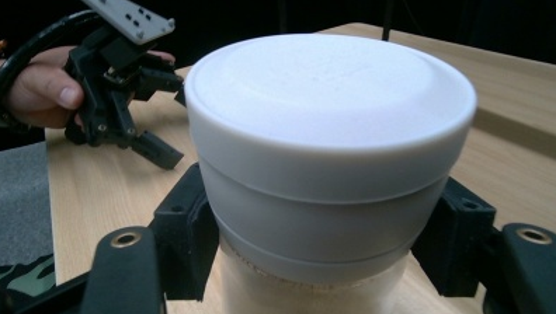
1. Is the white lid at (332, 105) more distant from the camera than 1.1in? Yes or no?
yes
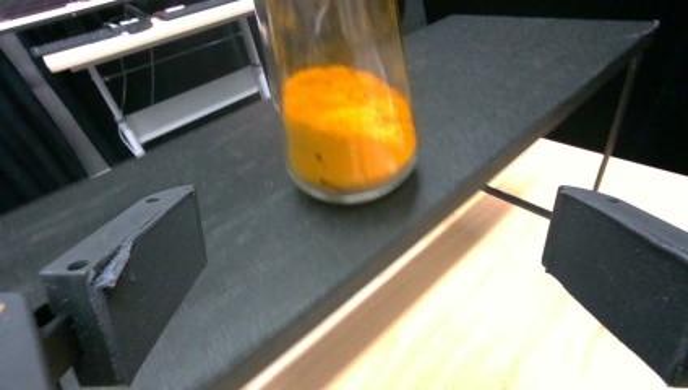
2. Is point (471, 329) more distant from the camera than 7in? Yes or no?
yes
